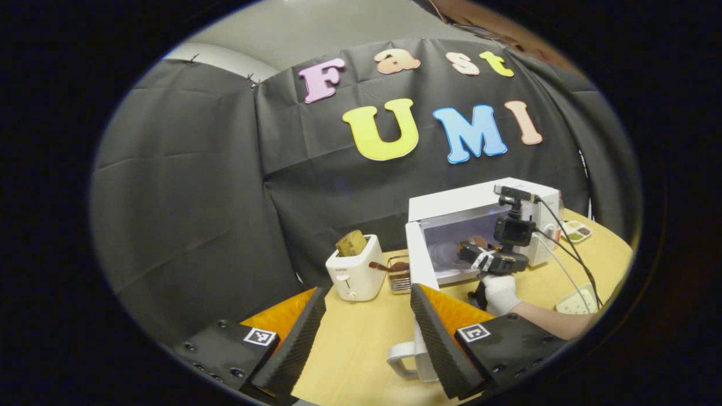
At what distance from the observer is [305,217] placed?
0.873 meters

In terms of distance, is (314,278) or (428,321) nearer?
(428,321)

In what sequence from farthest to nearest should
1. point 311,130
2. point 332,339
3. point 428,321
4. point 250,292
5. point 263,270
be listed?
point 311,130, point 263,270, point 250,292, point 332,339, point 428,321

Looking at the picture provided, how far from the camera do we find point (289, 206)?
2.845 ft

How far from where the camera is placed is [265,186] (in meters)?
0.852

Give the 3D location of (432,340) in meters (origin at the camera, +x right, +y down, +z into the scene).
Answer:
(0.040, 0.088, 0.071)

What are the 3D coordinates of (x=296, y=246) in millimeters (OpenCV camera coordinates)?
(-338, 259, 904)

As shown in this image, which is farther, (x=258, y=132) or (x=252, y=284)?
(x=258, y=132)

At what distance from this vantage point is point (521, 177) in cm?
70.1

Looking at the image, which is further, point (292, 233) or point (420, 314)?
point (292, 233)

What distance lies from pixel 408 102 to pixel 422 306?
963 millimetres

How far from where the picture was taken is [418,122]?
79.1cm

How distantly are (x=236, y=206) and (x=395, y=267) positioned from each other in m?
0.686

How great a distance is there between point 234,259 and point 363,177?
2.293ft

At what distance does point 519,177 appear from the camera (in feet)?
2.330

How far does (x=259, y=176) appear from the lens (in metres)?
0.806

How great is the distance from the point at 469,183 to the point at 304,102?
100.4 cm

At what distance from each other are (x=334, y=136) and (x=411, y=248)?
0.738 meters

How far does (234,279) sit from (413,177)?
36.52 inches

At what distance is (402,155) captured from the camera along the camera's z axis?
808 millimetres

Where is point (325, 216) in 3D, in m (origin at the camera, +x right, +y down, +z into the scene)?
(-0.168, 0.070, 0.862)

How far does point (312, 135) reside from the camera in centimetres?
85.0

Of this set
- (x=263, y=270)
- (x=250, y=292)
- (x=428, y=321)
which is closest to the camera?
(x=428, y=321)
